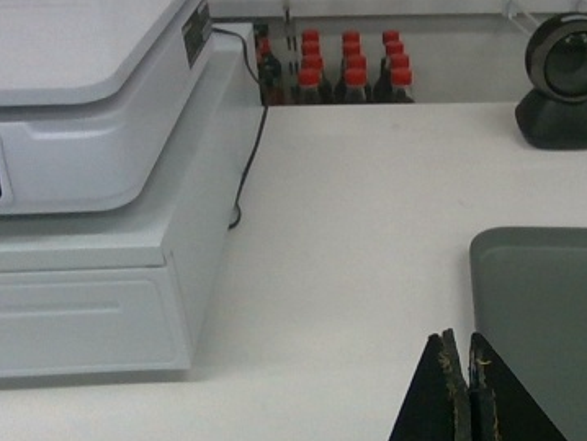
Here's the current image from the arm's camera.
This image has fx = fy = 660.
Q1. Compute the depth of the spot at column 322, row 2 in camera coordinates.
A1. around 115.2 centimetres

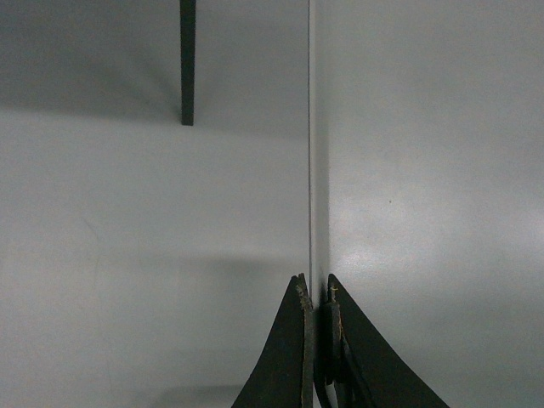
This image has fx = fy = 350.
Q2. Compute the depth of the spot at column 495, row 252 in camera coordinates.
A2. around 17.8 centimetres

